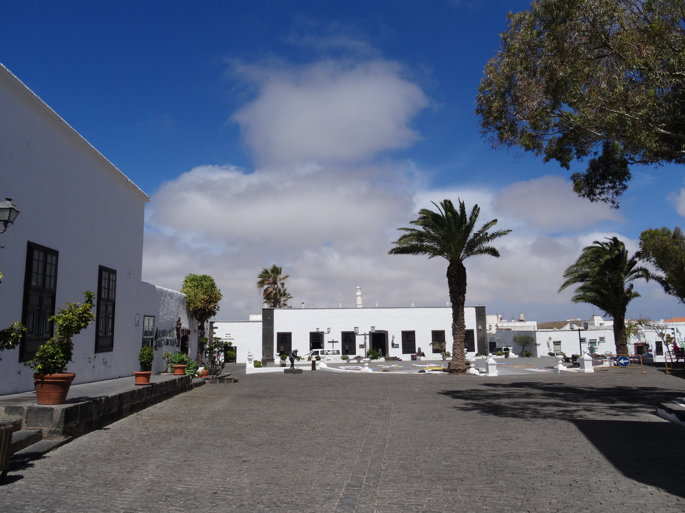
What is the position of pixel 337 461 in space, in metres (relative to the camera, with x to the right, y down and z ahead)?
(-0.07, 2.90, 7.58)

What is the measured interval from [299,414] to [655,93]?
10740 millimetres

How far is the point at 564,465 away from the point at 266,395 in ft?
35.9

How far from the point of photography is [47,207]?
1170 centimetres

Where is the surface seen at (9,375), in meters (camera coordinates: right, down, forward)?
(-6.37, 2.28, 10.29)

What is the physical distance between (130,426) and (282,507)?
592 centimetres

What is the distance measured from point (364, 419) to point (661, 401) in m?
7.73

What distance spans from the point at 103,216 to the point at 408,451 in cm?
1088

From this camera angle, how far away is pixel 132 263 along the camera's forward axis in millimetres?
17141

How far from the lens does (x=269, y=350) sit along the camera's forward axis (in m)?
46.9

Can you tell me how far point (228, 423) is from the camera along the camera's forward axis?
35.5ft

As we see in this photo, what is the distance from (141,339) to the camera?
1788 cm

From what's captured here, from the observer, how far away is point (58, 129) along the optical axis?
1232cm

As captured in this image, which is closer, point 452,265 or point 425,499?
point 425,499

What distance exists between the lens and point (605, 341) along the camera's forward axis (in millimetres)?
57375

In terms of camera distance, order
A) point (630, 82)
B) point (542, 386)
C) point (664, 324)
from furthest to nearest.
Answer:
point (664, 324), point (542, 386), point (630, 82)

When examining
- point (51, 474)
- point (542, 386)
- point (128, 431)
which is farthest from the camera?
point (542, 386)

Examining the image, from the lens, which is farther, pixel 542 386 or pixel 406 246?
pixel 406 246

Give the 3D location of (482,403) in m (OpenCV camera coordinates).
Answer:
(3.76, 3.95, 14.47)

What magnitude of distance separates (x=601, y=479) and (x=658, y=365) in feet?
103

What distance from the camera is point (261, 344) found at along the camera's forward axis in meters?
47.7

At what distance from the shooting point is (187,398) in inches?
613

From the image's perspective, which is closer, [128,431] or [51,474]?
[51,474]
